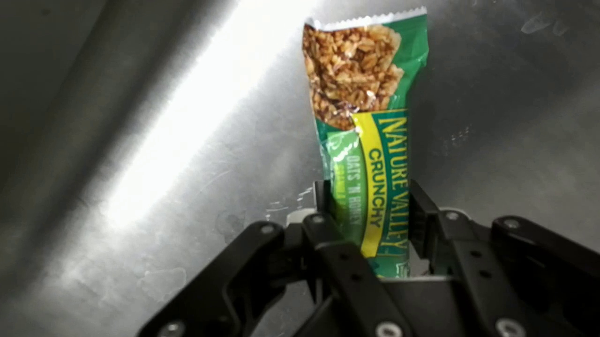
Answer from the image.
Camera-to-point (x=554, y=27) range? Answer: 16.5 centimetres
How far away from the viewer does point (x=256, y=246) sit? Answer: 10.9 centimetres
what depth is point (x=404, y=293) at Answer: 8.9 centimetres
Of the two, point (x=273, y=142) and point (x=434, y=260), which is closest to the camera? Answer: Point (x=434, y=260)
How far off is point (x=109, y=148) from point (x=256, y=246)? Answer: 14.6 centimetres
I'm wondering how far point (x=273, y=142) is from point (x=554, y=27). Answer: 15.2 centimetres
